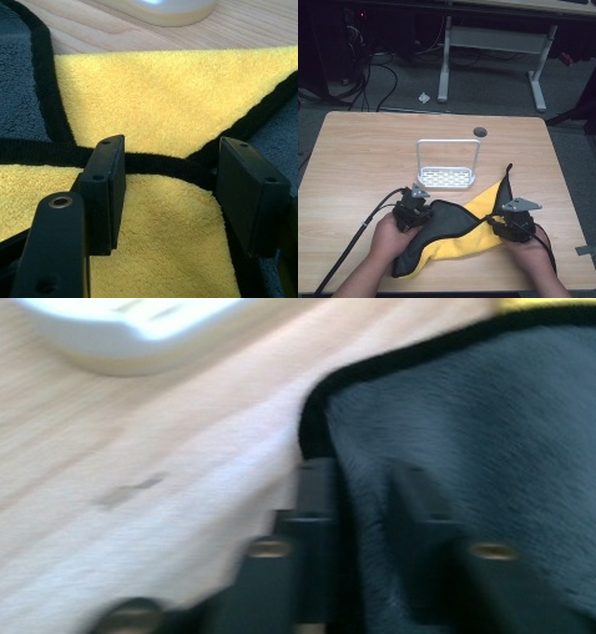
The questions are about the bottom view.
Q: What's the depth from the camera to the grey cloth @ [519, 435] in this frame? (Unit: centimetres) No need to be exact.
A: roughly 10 cm
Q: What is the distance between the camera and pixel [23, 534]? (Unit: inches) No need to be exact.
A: roughly 4 in
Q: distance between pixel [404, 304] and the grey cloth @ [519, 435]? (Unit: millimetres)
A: roughly 75 mm
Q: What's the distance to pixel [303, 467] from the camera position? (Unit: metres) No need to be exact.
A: roughly 0.10 m
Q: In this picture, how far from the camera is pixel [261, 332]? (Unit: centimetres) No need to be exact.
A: roughly 14 cm
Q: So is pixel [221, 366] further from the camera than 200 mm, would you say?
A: no
